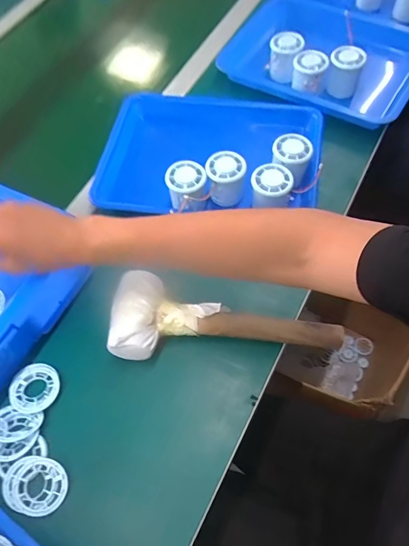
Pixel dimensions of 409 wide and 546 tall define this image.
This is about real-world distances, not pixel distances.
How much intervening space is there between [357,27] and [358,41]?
0.083ft

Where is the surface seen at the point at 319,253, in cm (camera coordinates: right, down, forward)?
(10.0, -1.5, 34.1)

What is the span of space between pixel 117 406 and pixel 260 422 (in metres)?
0.281

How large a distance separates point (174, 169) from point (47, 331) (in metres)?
0.284

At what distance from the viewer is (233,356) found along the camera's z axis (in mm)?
479

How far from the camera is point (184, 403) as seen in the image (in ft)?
1.474

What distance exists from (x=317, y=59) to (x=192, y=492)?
2.234 feet

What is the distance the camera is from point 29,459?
41.6 cm

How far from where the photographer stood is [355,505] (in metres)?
0.480

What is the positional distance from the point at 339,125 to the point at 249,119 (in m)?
0.157

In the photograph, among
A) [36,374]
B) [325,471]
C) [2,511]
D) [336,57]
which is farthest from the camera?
[336,57]

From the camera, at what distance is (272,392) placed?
28.24 inches

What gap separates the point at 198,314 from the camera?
18.40 inches

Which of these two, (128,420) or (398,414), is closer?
(128,420)

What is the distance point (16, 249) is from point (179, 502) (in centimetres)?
32.4

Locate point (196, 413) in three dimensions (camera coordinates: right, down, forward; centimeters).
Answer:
(-1.0, 16.8, 44.6)

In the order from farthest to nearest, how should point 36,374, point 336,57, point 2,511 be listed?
point 336,57, point 36,374, point 2,511

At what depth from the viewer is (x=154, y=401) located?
448mm

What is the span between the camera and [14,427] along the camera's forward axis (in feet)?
1.435

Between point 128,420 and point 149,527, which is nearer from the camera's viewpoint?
point 149,527

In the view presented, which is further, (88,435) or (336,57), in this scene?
(336,57)

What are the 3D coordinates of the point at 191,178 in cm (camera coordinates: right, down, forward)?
(-1.7, -12.8, 56.7)

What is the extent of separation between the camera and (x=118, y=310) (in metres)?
0.466
